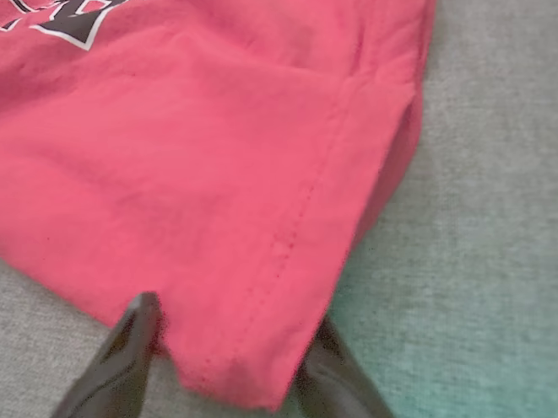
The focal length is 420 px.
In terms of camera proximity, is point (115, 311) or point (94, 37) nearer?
point (115, 311)

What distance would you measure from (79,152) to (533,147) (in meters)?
0.135

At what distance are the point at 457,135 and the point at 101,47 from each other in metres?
0.150

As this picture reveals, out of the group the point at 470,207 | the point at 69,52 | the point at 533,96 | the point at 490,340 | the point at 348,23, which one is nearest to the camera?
the point at 490,340

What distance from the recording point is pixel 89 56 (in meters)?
0.183

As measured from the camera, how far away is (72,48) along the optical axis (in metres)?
0.184

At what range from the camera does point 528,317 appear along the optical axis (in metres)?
0.088

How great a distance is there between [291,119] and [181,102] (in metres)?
0.048

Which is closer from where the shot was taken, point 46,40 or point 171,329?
point 171,329

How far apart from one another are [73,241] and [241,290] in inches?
2.37

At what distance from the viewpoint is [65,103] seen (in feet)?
0.568

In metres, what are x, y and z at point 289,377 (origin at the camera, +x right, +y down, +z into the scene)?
(0.002, 0.034, 0.081)

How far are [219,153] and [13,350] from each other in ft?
0.273

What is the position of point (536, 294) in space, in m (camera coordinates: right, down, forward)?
(0.053, 0.018, 0.091)

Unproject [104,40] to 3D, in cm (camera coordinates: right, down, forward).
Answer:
(-7.8, -7.5, 18.7)

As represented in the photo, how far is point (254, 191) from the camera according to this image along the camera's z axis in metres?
0.117

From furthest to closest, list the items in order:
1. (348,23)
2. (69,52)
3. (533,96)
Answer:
(69,52) > (348,23) > (533,96)

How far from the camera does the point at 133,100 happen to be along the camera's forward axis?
0.162m

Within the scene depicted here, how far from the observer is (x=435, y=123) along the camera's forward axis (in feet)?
0.415

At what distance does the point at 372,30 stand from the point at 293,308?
0.349 ft

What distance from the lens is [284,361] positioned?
3.27 inches

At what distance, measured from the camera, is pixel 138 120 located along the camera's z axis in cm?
15.2

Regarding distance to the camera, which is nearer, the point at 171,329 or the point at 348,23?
the point at 171,329
